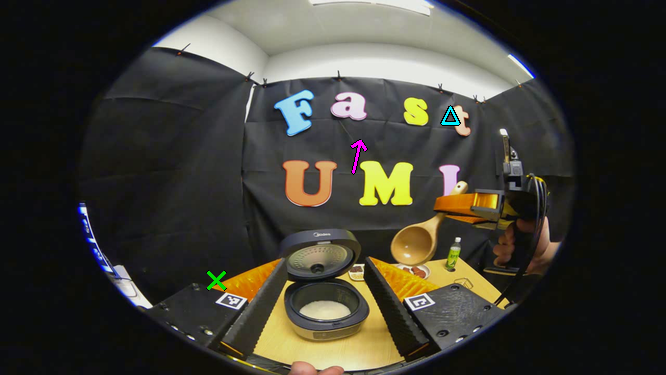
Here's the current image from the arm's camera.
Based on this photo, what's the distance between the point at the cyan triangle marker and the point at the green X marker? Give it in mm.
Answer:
1876 millimeters
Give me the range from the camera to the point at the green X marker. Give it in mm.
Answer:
651 millimeters
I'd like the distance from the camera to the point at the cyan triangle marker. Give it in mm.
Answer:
802 millimeters
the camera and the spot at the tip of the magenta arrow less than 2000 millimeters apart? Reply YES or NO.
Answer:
YES
